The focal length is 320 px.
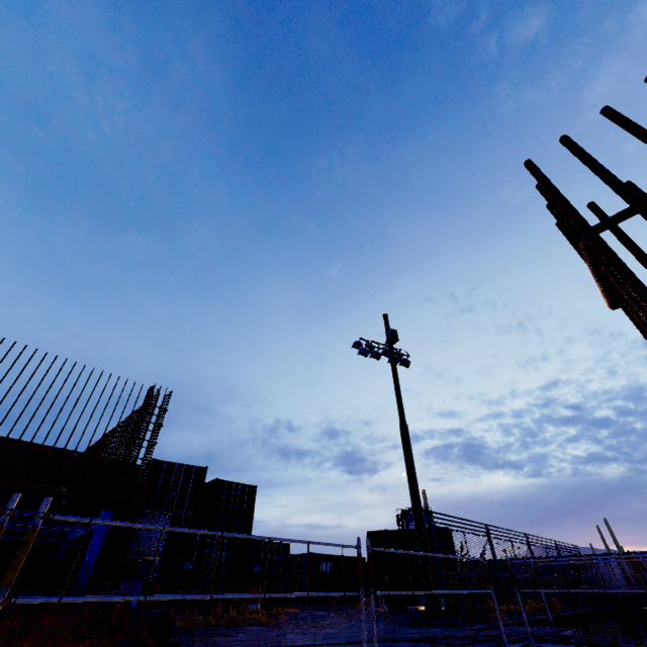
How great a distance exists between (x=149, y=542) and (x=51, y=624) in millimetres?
7513

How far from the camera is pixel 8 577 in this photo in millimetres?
2258

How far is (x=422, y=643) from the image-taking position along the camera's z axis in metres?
5.84

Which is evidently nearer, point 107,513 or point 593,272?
point 593,272

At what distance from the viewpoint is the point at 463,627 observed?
343 inches

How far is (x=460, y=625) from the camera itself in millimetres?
9055

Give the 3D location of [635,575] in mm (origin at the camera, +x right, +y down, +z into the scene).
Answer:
(17263, 13961, 17906)

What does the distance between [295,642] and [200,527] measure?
12.0 metres

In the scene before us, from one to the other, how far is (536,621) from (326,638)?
8.45 metres

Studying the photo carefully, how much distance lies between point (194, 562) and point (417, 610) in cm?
1049

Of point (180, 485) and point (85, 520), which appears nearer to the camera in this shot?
point (85, 520)

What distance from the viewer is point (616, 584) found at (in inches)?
719

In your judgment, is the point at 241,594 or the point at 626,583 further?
the point at 626,583

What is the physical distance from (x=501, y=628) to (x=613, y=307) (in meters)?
7.78

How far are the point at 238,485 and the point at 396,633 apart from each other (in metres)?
11.9

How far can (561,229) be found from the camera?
65.5 inches

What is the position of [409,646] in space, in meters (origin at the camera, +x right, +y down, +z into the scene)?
(1.48, 5.54, 5.55)

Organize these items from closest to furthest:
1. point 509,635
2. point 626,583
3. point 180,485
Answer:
1. point 509,635
2. point 180,485
3. point 626,583

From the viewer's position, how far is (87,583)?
5133mm

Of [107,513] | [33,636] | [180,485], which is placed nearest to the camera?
[33,636]

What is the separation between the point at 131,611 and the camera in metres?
6.71

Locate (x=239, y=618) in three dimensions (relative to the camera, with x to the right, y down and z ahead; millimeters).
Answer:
(-2424, 8462, 9289)

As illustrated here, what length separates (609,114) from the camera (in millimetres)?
1264
